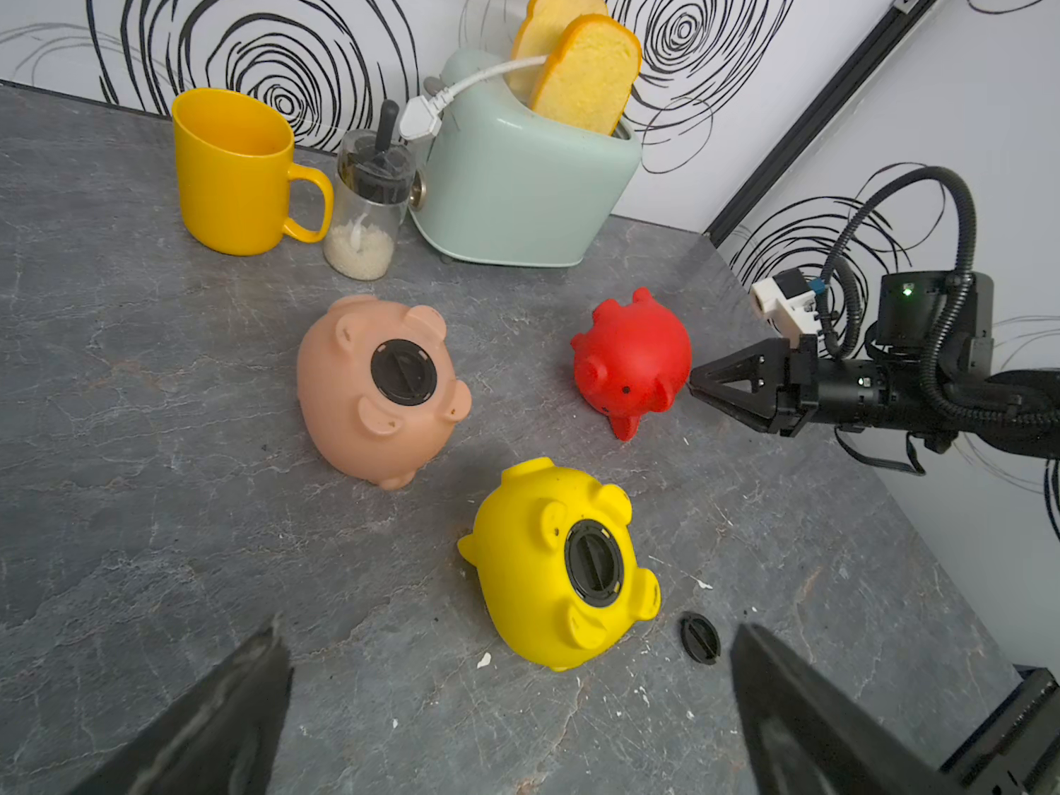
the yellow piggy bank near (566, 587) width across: 9.8 centimetres.
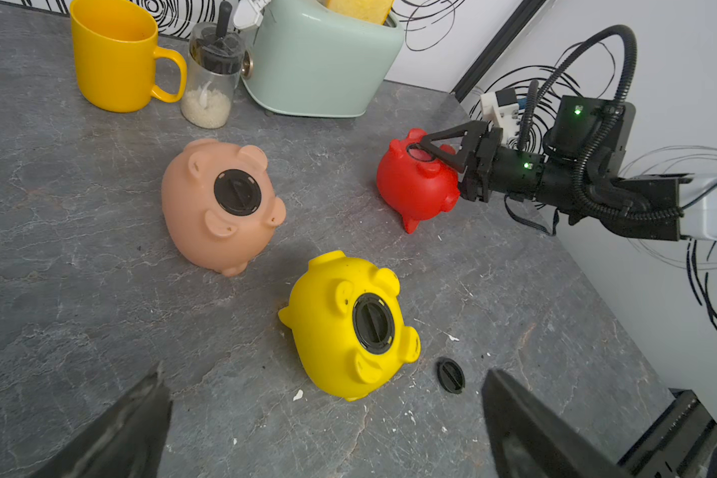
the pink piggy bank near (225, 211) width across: 10.9 centimetres.
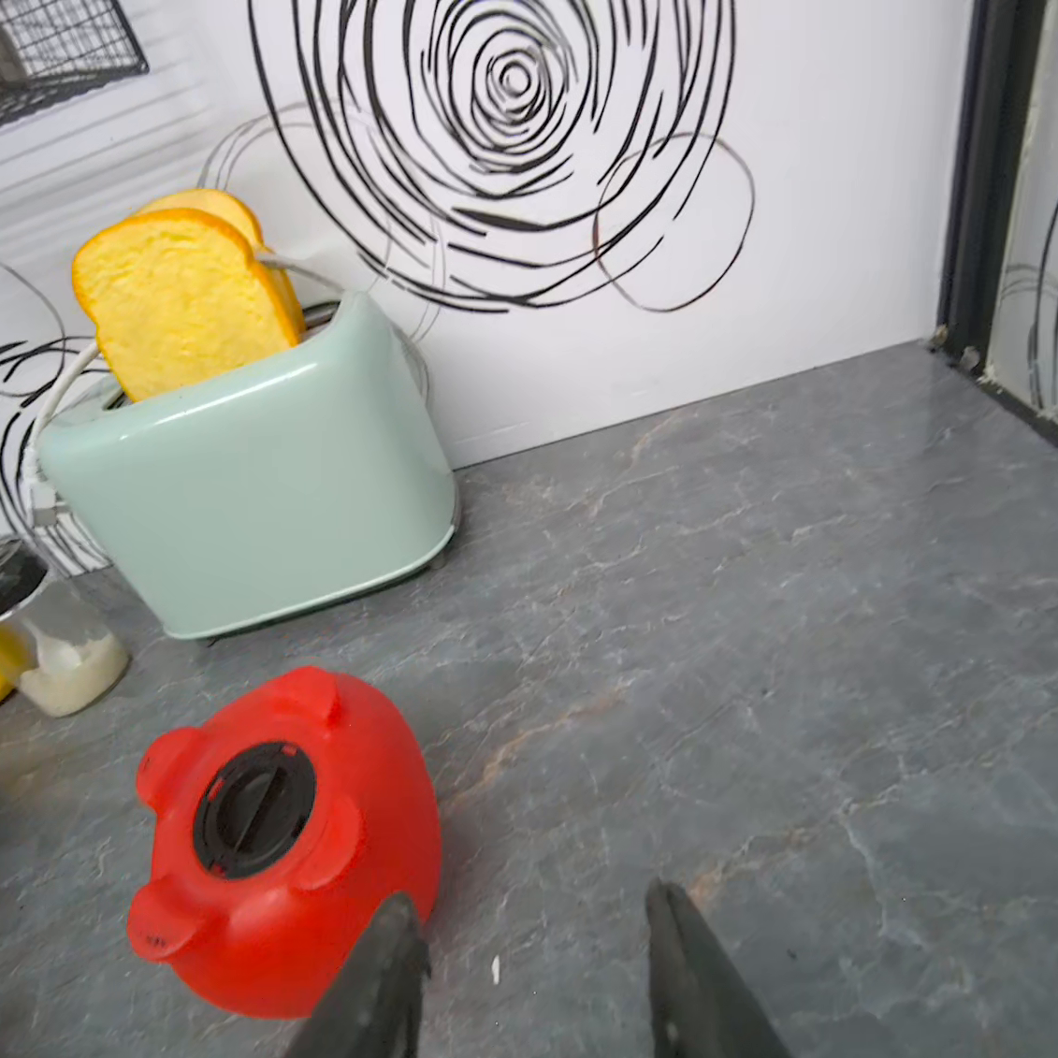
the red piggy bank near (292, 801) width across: 9.9 centimetres.
